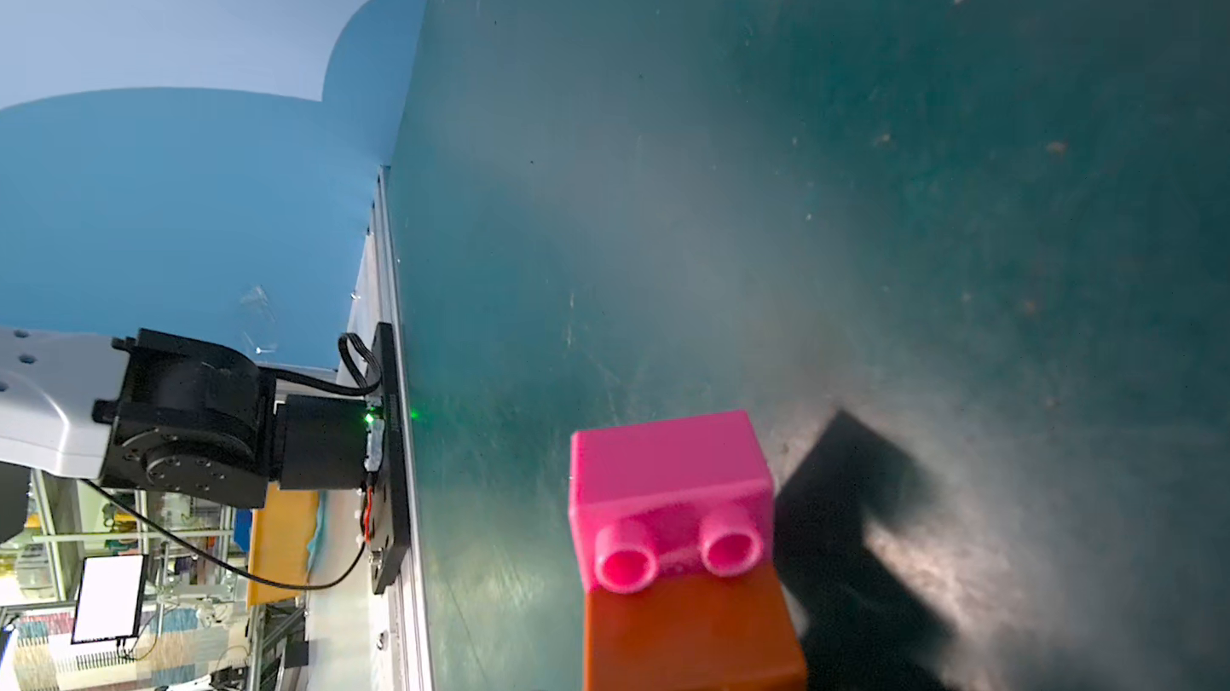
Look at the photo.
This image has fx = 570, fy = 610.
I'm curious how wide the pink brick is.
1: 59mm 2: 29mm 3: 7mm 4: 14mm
2

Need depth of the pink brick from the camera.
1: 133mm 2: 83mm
2

